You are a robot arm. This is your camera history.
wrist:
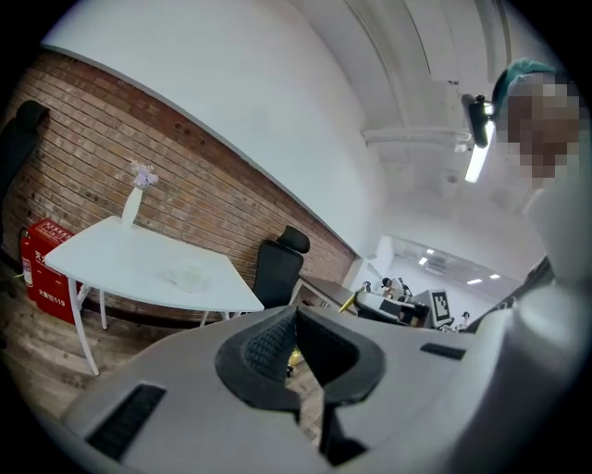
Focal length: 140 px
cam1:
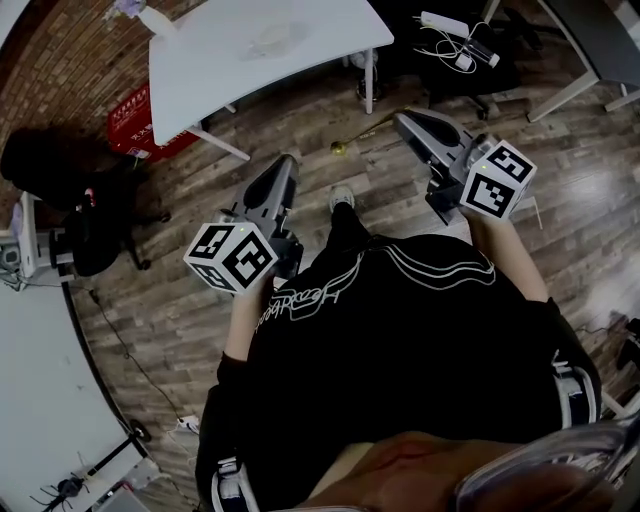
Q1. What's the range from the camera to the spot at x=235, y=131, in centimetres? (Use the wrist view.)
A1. 68.5

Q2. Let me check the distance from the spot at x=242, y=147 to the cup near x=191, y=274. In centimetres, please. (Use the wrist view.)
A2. 76.2

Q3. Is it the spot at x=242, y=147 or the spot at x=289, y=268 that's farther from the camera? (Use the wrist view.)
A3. spot at x=289, y=268

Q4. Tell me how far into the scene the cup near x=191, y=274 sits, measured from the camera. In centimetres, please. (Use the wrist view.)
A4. 44.9

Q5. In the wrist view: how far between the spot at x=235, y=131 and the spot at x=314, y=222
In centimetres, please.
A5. 119.7

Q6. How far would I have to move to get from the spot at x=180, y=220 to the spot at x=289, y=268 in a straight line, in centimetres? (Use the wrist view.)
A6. 94.6

